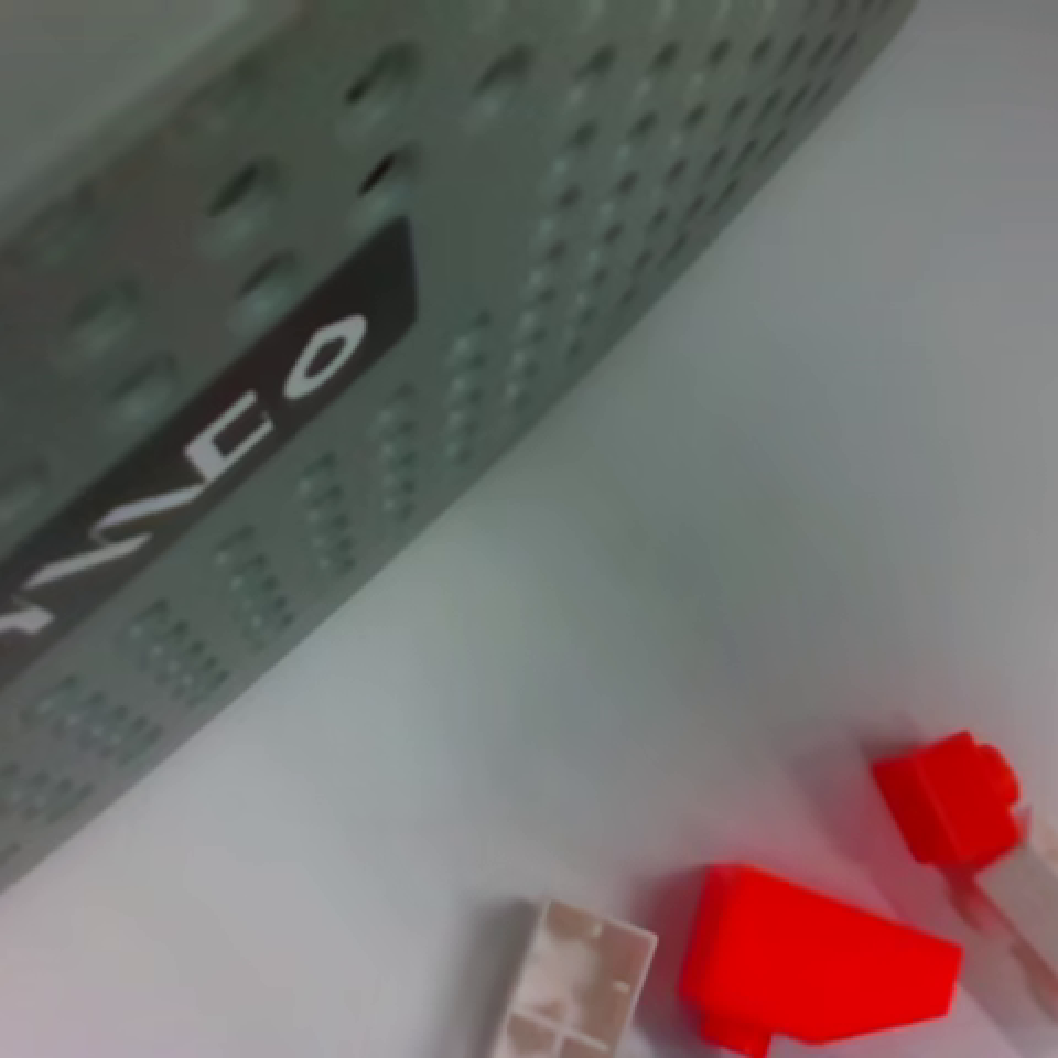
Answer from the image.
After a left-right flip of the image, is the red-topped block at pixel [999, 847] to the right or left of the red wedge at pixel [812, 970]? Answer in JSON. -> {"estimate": "left"}
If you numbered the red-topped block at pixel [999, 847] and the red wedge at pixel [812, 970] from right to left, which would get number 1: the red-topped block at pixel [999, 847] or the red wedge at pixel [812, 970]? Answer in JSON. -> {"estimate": "the red-topped block"}
